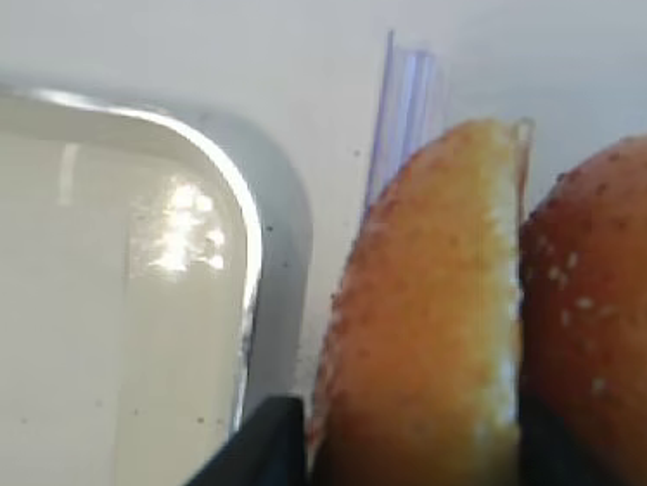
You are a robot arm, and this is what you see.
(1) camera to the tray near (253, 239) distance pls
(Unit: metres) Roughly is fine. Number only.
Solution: 0.18
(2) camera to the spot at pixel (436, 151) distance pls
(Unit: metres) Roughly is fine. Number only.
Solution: 0.13
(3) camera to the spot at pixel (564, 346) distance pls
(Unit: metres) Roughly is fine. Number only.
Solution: 0.12
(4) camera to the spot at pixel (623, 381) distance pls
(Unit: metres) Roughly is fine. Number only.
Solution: 0.11
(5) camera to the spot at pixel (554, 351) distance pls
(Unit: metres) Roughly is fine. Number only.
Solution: 0.12
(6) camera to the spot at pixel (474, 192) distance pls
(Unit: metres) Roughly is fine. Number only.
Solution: 0.11
